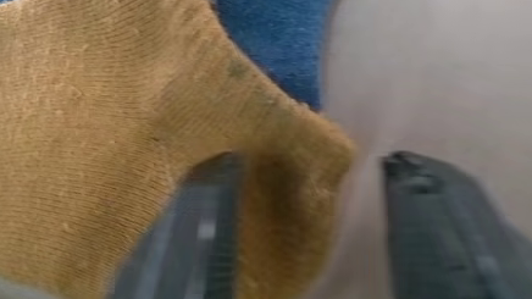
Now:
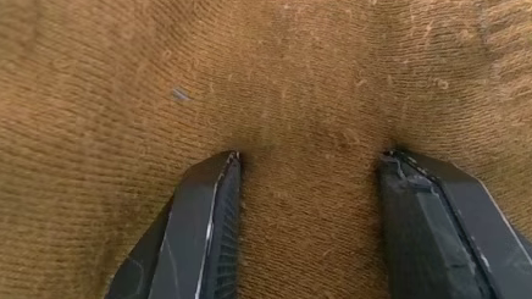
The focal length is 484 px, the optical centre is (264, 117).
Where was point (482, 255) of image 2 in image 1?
on the gripper
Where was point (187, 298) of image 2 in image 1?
on the gripper
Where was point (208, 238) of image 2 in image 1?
on the gripper
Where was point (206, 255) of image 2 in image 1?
on the gripper
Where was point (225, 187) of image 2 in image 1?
on the gripper
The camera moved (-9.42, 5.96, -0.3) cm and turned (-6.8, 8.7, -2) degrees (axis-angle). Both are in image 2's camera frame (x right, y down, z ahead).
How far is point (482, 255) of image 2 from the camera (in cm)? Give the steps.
Match in image 1: it moves with the camera, so can't triangulate
Depth by eye ~ 6.3 cm
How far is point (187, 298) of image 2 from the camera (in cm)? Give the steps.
Match in image 1: it moves with the camera, so can't triangulate
Depth by eye ~ 6.0 cm
